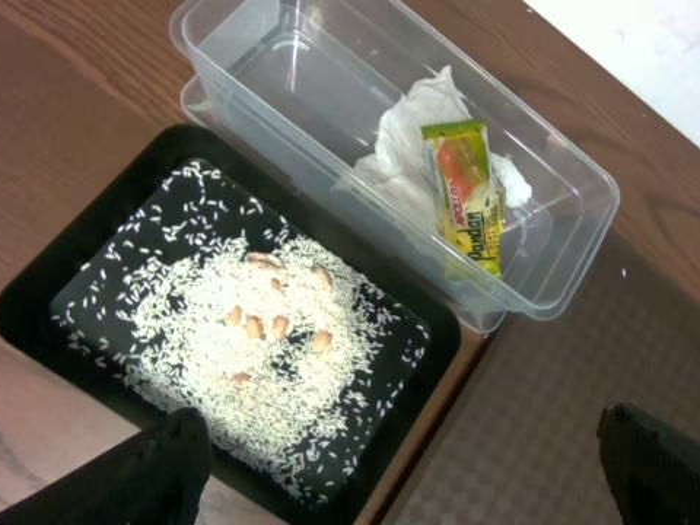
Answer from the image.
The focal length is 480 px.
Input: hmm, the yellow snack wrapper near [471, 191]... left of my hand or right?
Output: right
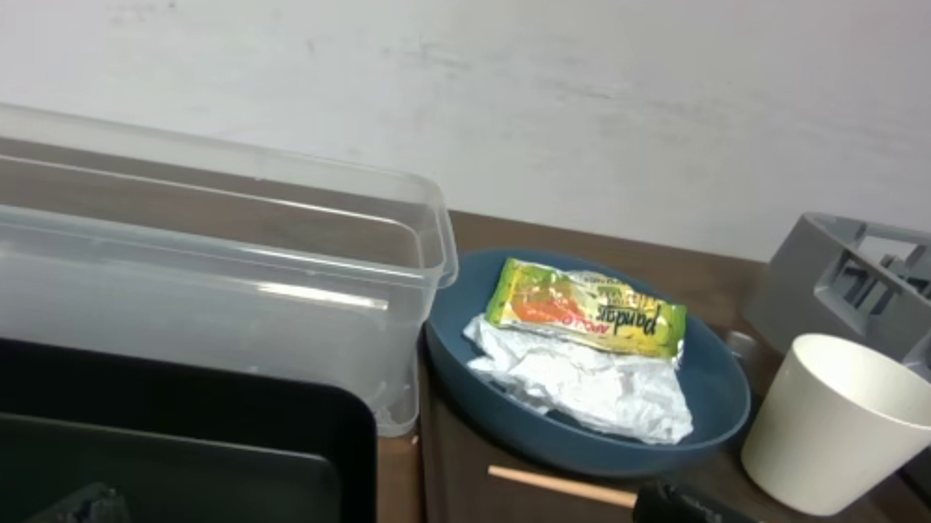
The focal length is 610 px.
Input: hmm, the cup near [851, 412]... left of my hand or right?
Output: right
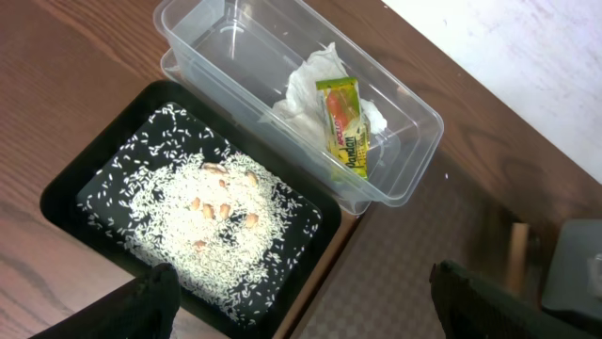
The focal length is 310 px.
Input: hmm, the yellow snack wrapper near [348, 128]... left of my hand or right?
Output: right
